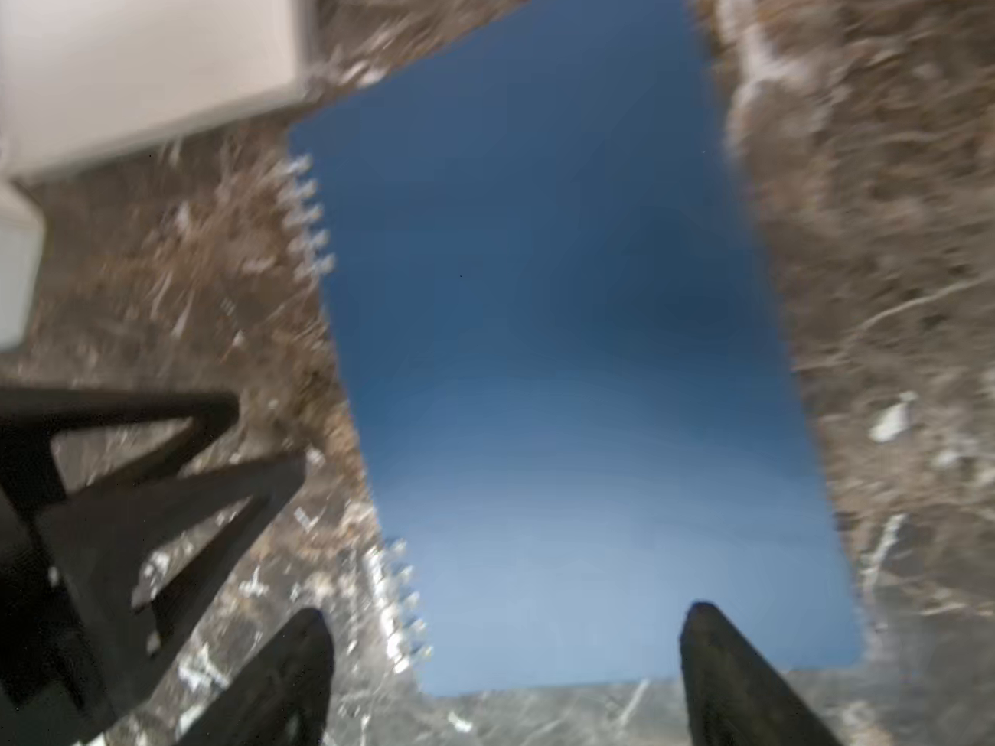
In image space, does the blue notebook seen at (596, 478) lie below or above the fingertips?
In the image, the blue notebook seen at (596, 478) is above the fingertips.
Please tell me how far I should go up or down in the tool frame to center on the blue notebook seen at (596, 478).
It's 31 mm down.
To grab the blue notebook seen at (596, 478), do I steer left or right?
Hmm, right.
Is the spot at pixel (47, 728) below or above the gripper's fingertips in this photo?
The spot at pixel (47, 728) appears below the gripper's fingertips in the photo.
